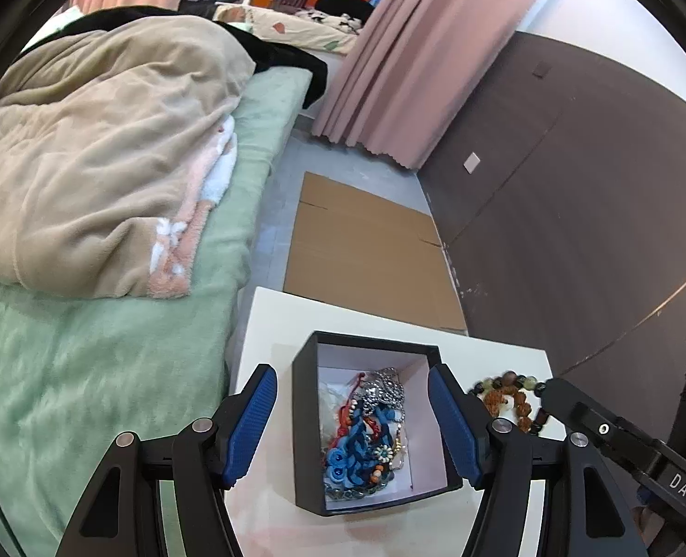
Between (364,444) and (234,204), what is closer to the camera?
(364,444)

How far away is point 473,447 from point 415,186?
168.6 cm

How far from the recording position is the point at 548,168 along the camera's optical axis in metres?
0.755

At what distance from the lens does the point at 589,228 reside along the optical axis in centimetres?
58.5

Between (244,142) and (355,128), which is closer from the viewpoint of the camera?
(244,142)

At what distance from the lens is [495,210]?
3.268 feet

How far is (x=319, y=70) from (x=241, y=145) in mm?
824

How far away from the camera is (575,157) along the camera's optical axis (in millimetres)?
640

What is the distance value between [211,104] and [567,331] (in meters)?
0.961

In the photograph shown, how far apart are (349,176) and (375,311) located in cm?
76.5

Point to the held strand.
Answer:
(510, 381)

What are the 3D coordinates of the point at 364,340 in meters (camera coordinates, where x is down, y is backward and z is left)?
(0.043, -0.194, -0.015)

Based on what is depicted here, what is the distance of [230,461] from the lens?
0.062 meters

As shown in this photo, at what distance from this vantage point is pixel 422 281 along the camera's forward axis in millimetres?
1068

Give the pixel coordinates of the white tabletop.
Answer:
(279, 314)

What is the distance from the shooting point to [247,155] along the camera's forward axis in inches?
15.43

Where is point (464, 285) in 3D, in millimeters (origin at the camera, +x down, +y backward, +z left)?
(26, -1089, -491)

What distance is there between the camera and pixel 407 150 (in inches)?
58.86

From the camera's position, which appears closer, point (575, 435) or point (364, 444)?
point (575, 435)
